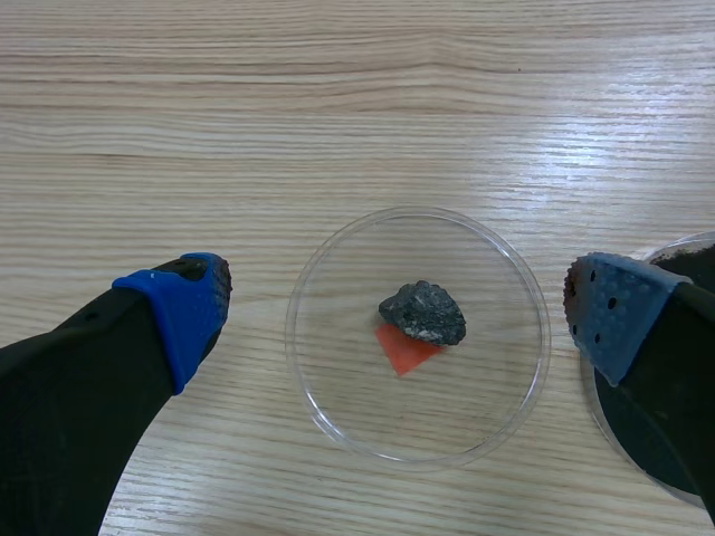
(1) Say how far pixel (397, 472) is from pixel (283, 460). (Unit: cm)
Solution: 4.4 centimetres.
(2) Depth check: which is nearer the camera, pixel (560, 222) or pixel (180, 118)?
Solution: Pixel (560, 222).
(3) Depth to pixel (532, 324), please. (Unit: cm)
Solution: 16.1 centimetres.
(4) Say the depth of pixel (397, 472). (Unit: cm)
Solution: 16.3 centimetres.
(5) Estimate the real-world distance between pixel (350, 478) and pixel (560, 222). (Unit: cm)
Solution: 12.5 centimetres.
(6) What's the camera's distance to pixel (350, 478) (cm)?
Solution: 16.5 centimetres.
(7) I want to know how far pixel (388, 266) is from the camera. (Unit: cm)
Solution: 17.2 centimetres.
